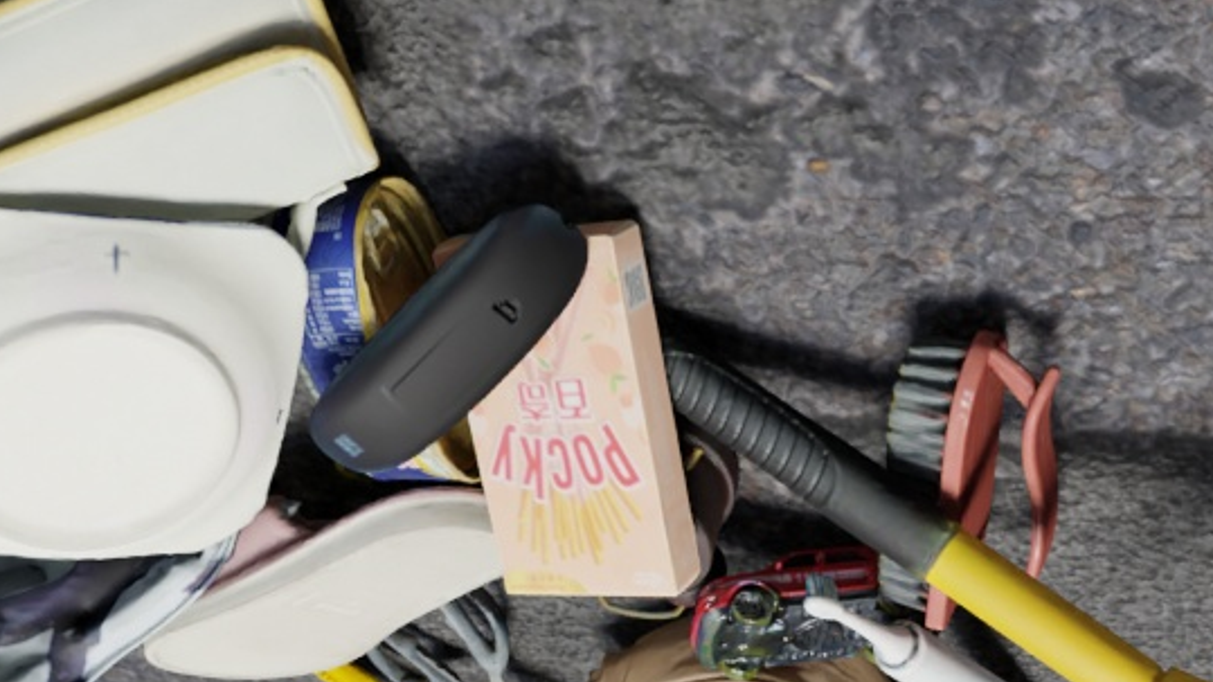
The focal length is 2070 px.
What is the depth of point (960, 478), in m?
0.832
